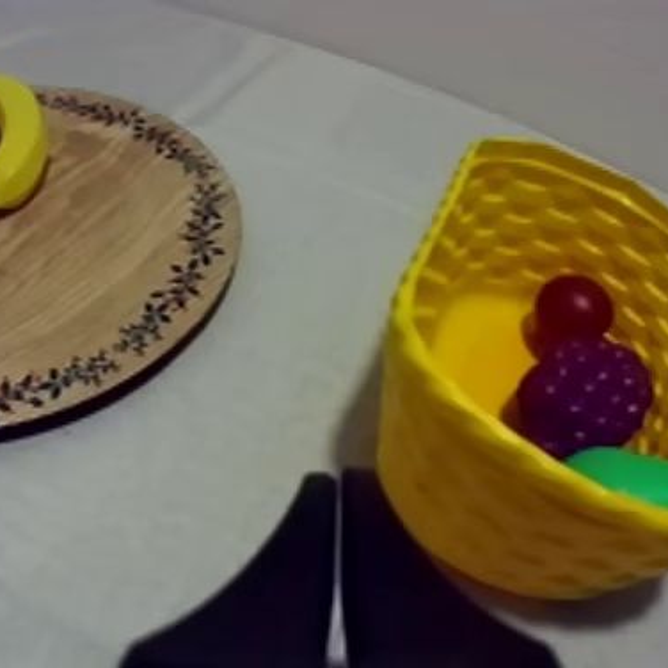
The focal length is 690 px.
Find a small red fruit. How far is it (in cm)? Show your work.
Pixel: (572, 313)
Opposite edges: (535, 310), (612, 310)
Size in pixels = 612 − 535 = 77 px
True size ≈ 4.5 cm
Distance from the camera = focal length × true size ÷ size in pixels = 690 × 4.5 ÷ 77 = 40.3 cm
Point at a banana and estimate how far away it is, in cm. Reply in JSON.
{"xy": [4, 98], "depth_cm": 39.0}
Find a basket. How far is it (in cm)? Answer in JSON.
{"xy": [555, 539], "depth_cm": 23.3}
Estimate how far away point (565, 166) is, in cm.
36.1
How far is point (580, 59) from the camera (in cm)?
56.5
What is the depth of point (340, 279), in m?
0.402
